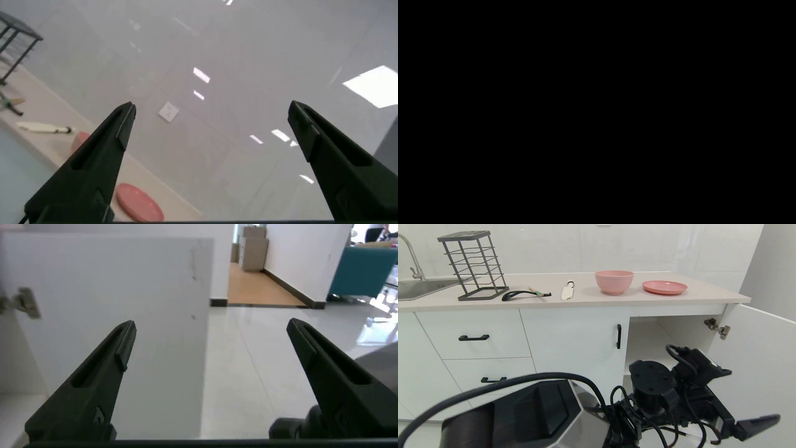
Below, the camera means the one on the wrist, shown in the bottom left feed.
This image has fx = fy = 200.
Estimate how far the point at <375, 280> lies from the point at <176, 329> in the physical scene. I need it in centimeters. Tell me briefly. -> The real-world distance between the point at <176, 329> and the point at <375, 280> is approximately 261.2 cm.
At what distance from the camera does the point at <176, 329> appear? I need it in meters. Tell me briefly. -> The camera sees the point at <176, 329> at a depth of 0.460 m.
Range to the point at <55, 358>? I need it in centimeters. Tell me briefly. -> The range from the camera to the point at <55, 358> is 43.5 cm.
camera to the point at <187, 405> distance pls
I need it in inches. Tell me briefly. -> Measured from the camera, the point at <187, 405> is 22.4 in away.
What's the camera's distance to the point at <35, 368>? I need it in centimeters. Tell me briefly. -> The z-distance from the camera to the point at <35, 368> is 43.6 cm.
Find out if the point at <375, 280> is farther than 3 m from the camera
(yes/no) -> No
